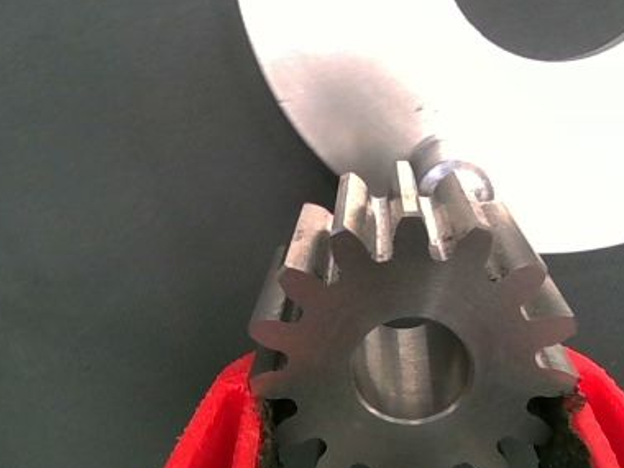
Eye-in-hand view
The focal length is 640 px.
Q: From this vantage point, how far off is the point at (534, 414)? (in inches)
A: Relative to the camera, the point at (534, 414) sits at a depth of 3.2 inches.
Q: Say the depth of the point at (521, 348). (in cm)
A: The point at (521, 348) sits 7.7 centimeters from the camera.
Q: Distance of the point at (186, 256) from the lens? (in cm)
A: The point at (186, 256) lies at roughly 16.1 centimeters from the camera.
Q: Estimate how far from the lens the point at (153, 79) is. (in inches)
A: The depth of the point at (153, 79) is 5.8 inches.
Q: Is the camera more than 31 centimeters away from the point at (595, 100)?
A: No.
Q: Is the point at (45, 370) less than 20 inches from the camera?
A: Yes.
